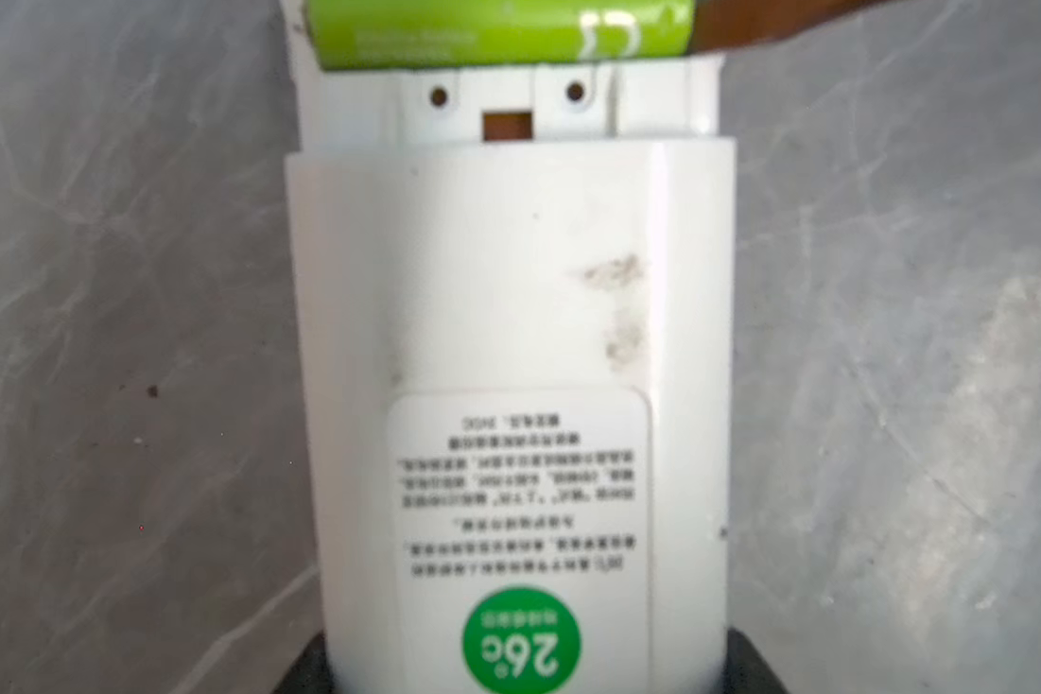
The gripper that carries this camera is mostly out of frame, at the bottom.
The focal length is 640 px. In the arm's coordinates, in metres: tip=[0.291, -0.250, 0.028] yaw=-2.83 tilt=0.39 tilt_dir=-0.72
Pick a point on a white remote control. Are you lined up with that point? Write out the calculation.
White remote control: pixel (510, 299)
Going straight down, the gripper lands at: (526, 673)
Offset right in the picture ~ 0.002 m
Offset up in the picture ~ 0.054 m
Picture right, in the arm's axes = (cos(yaw), sin(yaw)) = (cos(-2.83), sin(-2.83)) = (-0.952, -0.307)
Picture up, in the arm's axes = (-sin(yaw), cos(yaw)) = (0.307, -0.952)
Move = offset right * picture right + offset up * picture up = 0.002 * (-0.952, -0.307) + 0.054 * (0.307, -0.952) = (0.015, -0.052) m
New position = tip + move = (0.291, -0.250) + (0.015, -0.052) = (0.306, -0.302) m
Length of the move = sqrt(0.015**2 + (-0.052)**2) = 0.054 m
Lined up (within 0.02 m)? 0.054 >= 0.02, so no
